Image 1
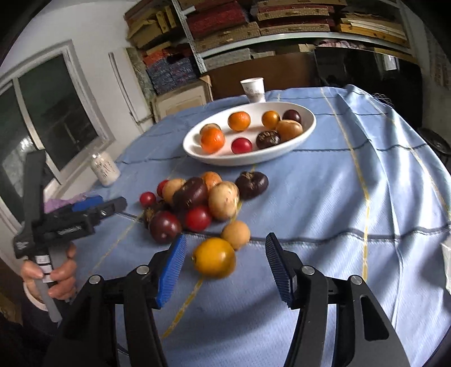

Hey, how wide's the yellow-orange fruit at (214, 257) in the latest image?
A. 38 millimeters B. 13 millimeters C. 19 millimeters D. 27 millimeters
A
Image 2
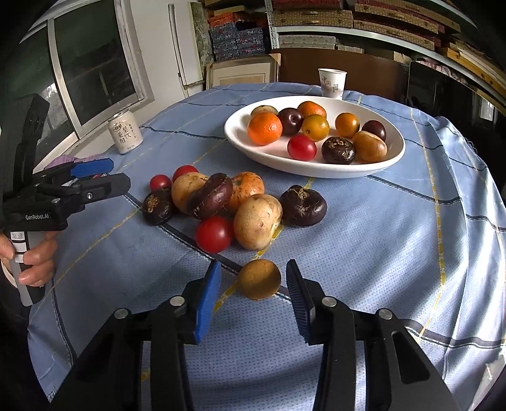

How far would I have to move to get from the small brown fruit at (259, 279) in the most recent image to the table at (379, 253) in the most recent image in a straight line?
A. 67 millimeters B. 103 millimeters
B
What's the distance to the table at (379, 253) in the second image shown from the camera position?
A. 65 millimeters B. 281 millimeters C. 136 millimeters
C
